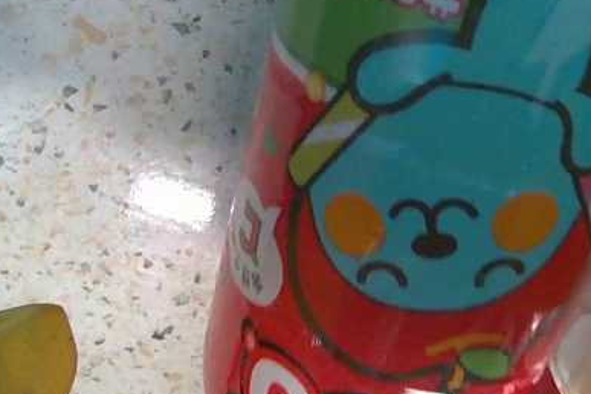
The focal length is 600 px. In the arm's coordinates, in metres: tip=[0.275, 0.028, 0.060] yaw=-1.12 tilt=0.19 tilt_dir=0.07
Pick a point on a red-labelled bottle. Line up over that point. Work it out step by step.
Red-labelled bottle: pixel (411, 217)
Going straight down, the gripper lands at: (357, 341)
Error right in the image ~ 0.006 m
Error up in the image ~ 0.027 m
Image right, in the arm's axes = (cos(yaw), sin(yaw)) = (cos(-1.12), sin(-1.12)) = (0.436, -0.900)
Image up, in the arm's axes = (-sin(yaw), cos(yaw)) = (0.900, 0.436)
Move = error right * image right + error up * image up = 0.006 * (0.436, -0.900) + 0.027 * (0.900, 0.436) = (0.027, 0.006) m
Target = tip + move = (0.275, 0.028) + (0.027, 0.006) = (0.302, 0.034) m
Distance to move = sqrt(0.027**2 + 0.006**2) = 0.028 m
Lined up before moving (within 0.02 m)? 0.028 >= 0.02, so no
